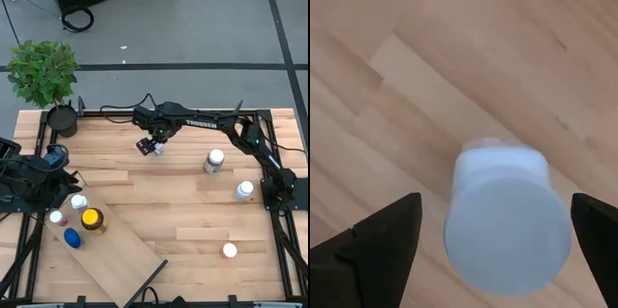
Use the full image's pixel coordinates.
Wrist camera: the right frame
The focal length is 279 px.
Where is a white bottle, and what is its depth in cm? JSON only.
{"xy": [503, 215], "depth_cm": 8.7}
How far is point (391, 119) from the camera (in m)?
0.163
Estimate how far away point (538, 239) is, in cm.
8.7
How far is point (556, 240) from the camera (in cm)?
8.6
